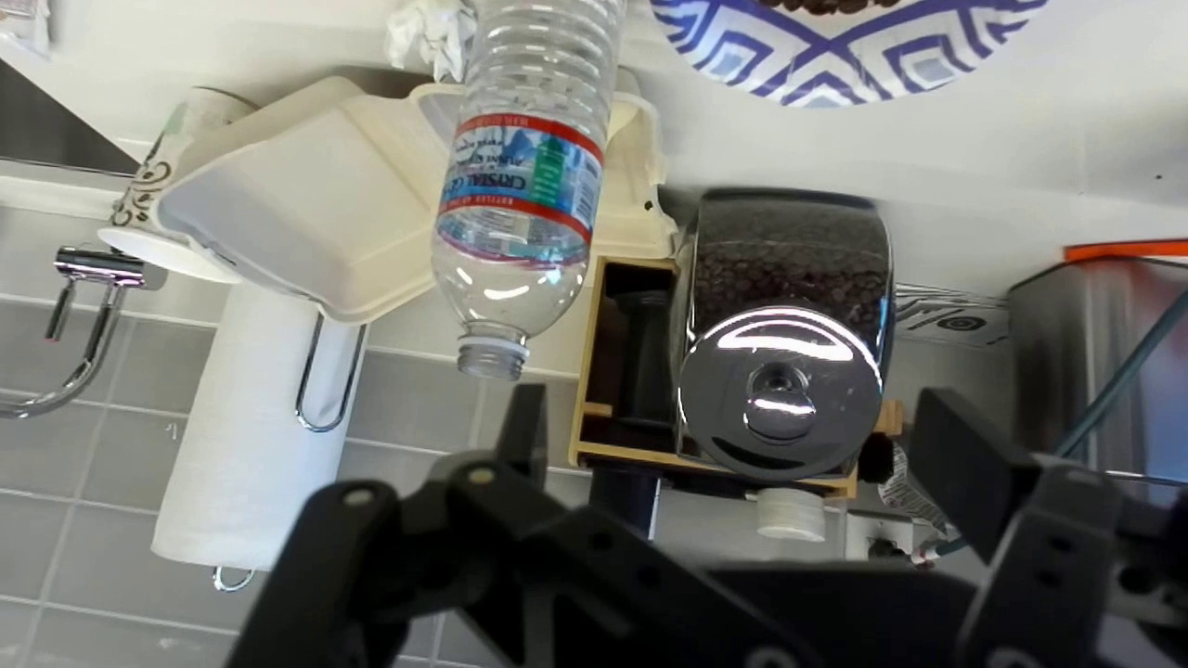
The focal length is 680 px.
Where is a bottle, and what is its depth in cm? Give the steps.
Location: (529, 186)
Opposite edges: (448, 169), (600, 197)
Apparent size = sqrt((600 - 448)**2 + (197 - 169)**2) = 155 px
Real size ~ 6.1 cm
Depth = focal length * real size / apparent size = 680 * 6.1 / 155 = 26.8 cm
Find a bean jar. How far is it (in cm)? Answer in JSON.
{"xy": [790, 250], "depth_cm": 44.0}
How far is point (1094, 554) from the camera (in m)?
0.089
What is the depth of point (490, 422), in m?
0.728
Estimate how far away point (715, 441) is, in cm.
45.4
